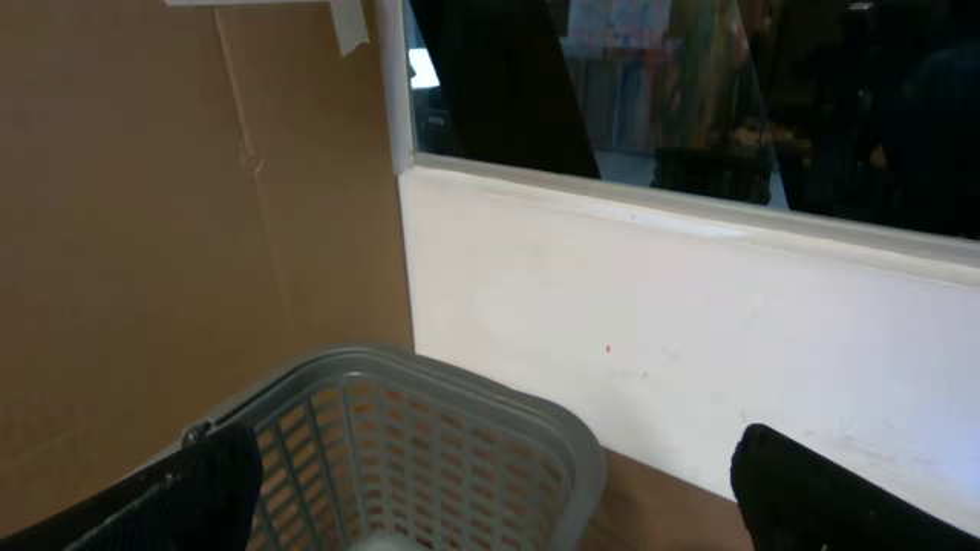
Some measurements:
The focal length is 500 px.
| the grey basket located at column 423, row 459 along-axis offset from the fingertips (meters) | 0.293 |
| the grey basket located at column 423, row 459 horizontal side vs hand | left |
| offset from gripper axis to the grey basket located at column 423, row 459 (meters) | left: 0.070, then down: 0.309 |
